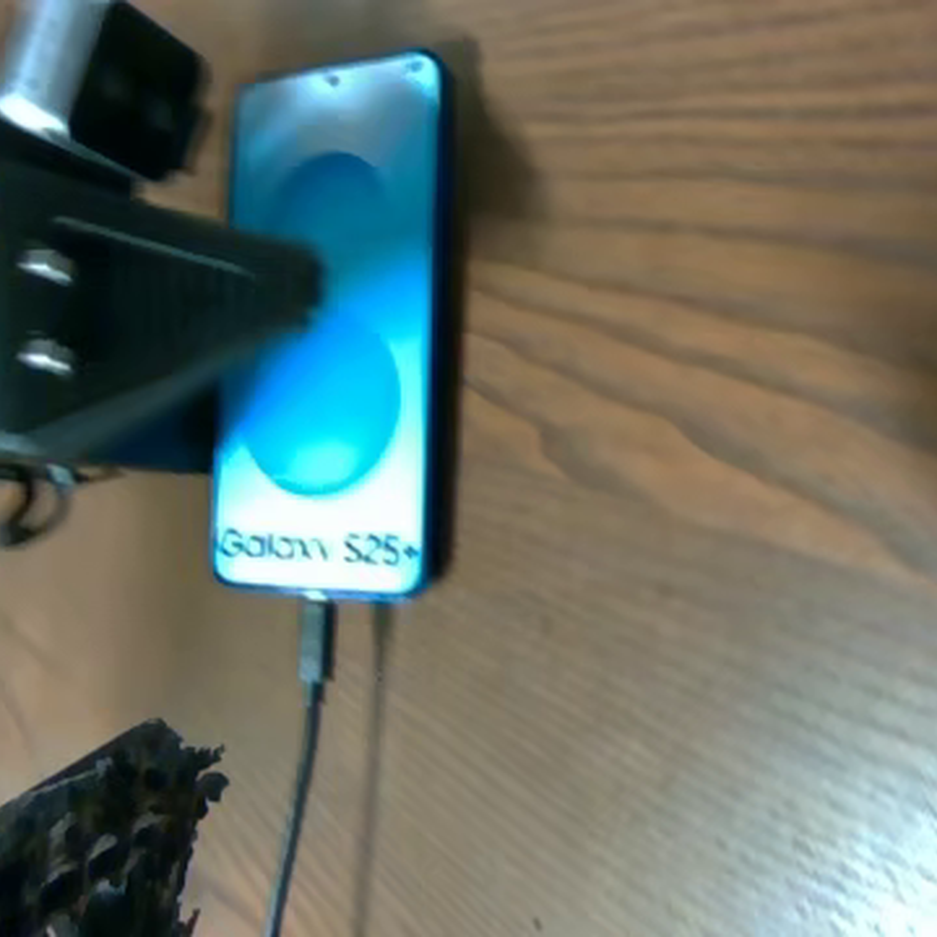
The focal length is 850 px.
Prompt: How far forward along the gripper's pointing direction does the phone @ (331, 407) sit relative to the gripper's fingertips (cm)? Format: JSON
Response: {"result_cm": 15.2}

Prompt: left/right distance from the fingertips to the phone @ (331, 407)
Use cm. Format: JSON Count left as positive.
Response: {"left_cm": 7.1}

